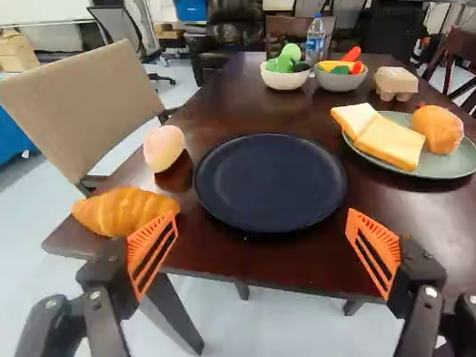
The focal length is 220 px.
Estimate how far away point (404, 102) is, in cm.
62.8
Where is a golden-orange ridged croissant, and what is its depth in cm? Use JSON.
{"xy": [118, 212], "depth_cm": 27.5}
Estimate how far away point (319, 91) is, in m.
0.70
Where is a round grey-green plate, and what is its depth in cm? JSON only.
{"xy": [459, 163], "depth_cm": 39.5}
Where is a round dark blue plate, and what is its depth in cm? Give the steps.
Pixel: (267, 182)
Endpoints: (194, 183), (345, 183)
Apparent size = 345 − 194 = 151 px
Actual size ≈ 24.3 cm
Distance = focal length × actual size ÷ apparent size = 220 × 24.3 ÷ 151 = 35.4 cm
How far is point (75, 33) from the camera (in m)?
3.89
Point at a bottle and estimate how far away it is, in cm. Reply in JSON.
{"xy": [316, 34], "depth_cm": 71.7}
